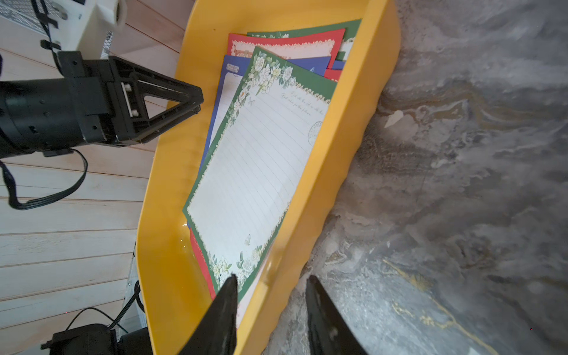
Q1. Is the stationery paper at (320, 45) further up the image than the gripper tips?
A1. yes

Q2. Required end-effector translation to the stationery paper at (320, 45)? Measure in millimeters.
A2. right: 39 mm, up: 105 mm, forward: 137 mm

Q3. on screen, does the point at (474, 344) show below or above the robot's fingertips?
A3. below

